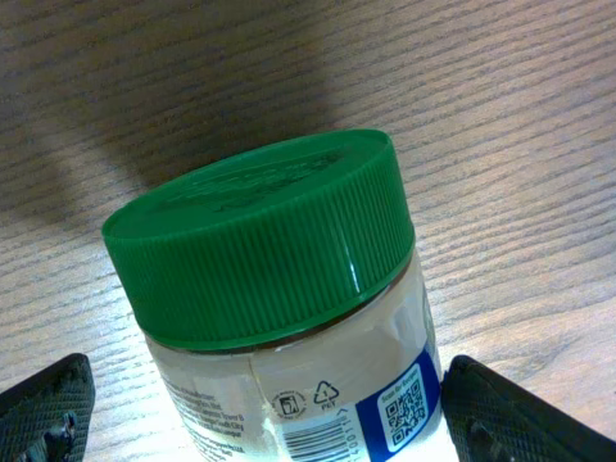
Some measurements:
[request] how far sideways is the jar seen at <275, 322> from the tool tip
In m, please. Number only. Use signs: + is right.
[reply] 0.003
[request] From the gripper's perspective, how far above or below its aim is the jar seen at <275, 322> in m? Number only. Count up as positive.
[reply] 0.028
[request] The green ribbed lid seen at <262, 238> is the target. How far do I shift sideways and vertically to align in m? Number only. Positive means right and up.
[reply] (0.001, 0.042)
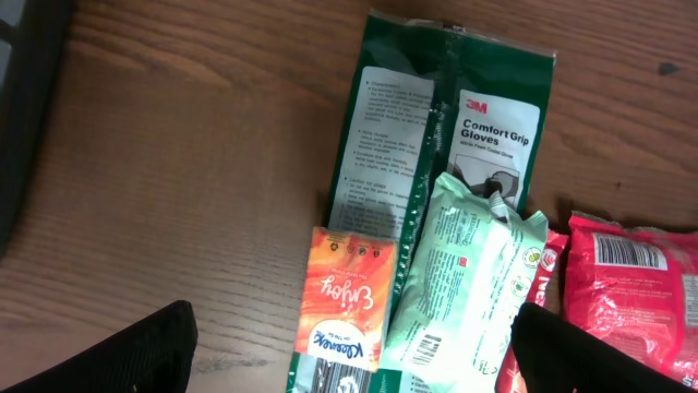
[request] how far sideways is the glove packet seen at <447, 120> from the tool tip
In m, please. Number only. Positive means right.
[reply] 0.066
[request] From the gripper's perspective, how far above or below its aim is the glove packet seen at <447, 120> in m? Number only. Positive means up.
[reply] 0.013
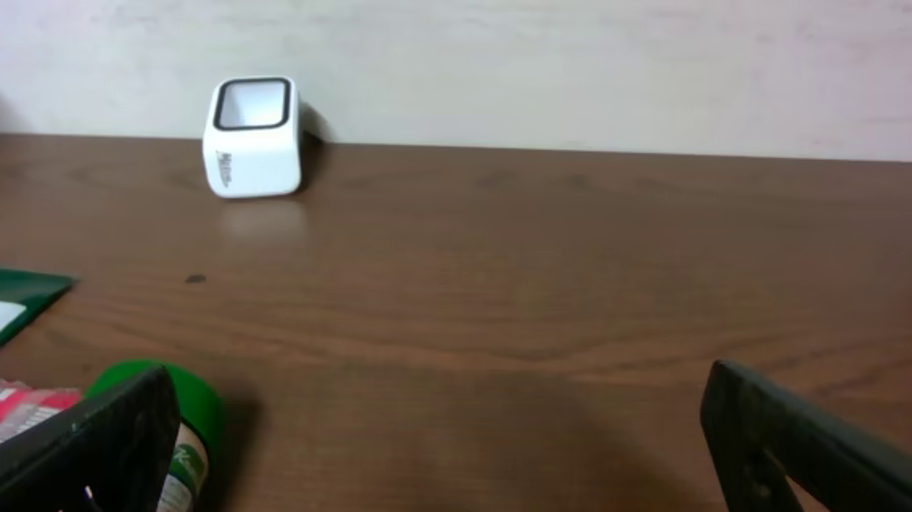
[request] how far sideways is the green-lidded jar from the tool tip
In m, please. Number only. Positive means right.
[reply] -0.107
